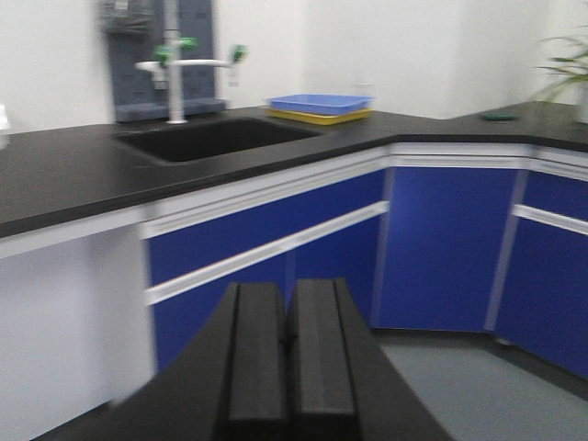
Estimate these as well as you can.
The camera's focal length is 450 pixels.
The sink at column 216, row 138 sits 152 centimeters from the camera.
Comparing the black counter at column 55, row 175 with the yellow tray at column 317, row 116, the nearer to the camera is the black counter.
Of the point at column 387, row 41 and the point at column 308, row 213, the one in front from the camera's view is the point at column 308, row 213.
Comparing the point at column 582, row 144 and the faucet at column 172, row 92, the more distant object is the faucet at column 172, row 92.
The black counter at column 55, row 175 lies at a distance from the faucet at column 172, row 92 of about 60 centimeters.
The point at column 454, row 379 sits 143 centimeters from the camera.
From where the picture was taken, the point at column 53, row 20 is about 132 centimeters away.
From the look of it, the point at column 376, row 46 is 164 centimeters from the camera.
